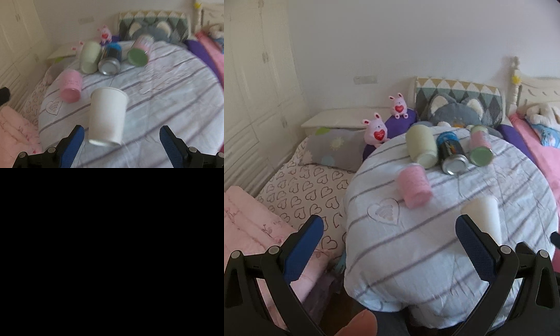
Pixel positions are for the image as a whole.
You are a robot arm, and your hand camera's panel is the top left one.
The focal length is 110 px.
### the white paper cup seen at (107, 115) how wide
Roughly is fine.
Just about 6 centimeters.

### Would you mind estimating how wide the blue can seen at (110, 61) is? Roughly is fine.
The blue can seen at (110, 61): about 6 centimeters.

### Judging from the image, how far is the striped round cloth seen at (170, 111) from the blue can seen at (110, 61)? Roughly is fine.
~20 centimeters

